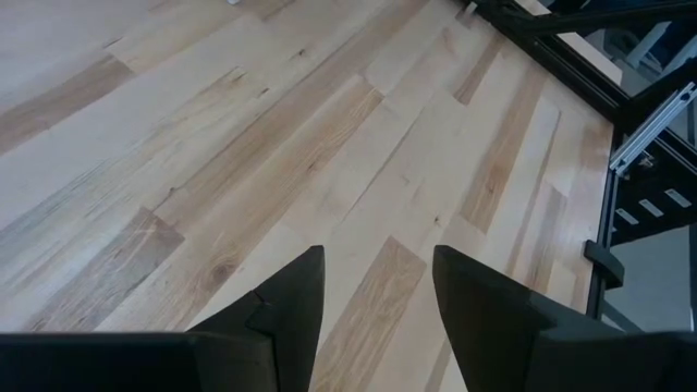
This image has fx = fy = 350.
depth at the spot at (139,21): 33.0 centimetres
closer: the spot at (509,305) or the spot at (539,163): the spot at (509,305)
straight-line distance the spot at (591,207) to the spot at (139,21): 57.3 centimetres
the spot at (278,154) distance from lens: 32.5 centimetres
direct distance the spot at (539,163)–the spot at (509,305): 46.4 centimetres
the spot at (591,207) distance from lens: 47.1 centimetres
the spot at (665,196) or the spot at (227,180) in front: the spot at (227,180)
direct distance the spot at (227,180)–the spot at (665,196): 73.8 centimetres
